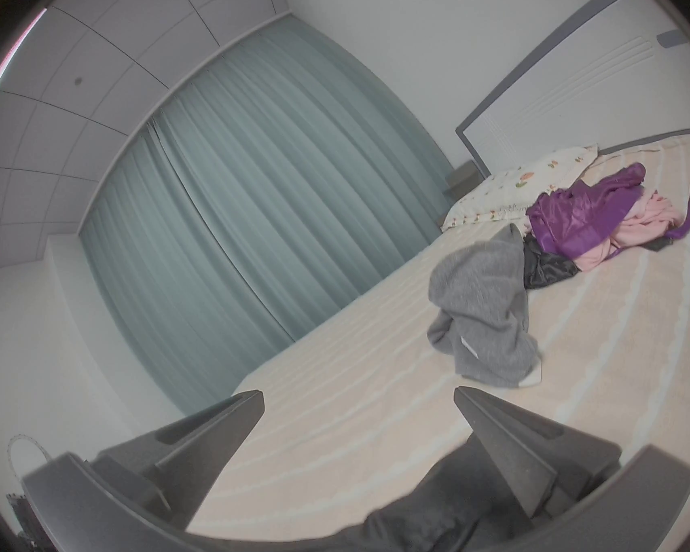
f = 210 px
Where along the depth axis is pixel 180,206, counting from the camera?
About 4.5 feet.

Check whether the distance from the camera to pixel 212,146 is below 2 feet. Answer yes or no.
No.

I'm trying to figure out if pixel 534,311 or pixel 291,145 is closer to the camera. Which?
Pixel 534,311.

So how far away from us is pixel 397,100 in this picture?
About 4.2 feet.

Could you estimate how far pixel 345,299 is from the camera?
About 4.7 feet.

